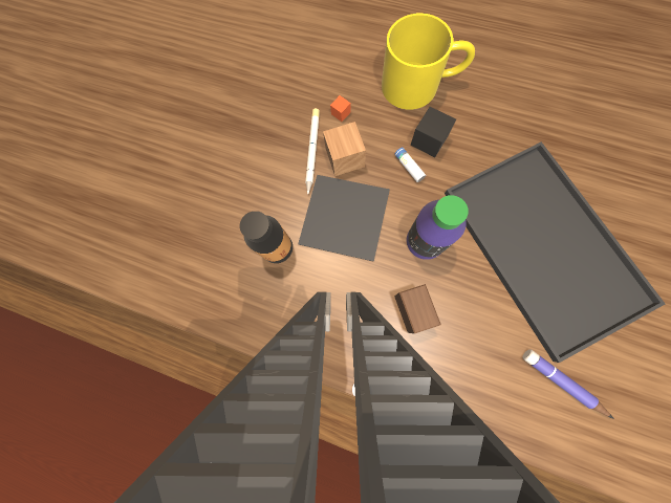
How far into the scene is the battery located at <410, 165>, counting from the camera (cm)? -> 41.5 centimeters
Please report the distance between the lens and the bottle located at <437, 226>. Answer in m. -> 0.310 meters
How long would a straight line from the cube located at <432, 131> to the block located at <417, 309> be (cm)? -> 22.3 centimeters
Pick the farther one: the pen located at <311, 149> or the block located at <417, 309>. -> The pen
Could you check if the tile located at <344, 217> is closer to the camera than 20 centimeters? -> Nope
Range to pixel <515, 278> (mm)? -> 385 millimeters
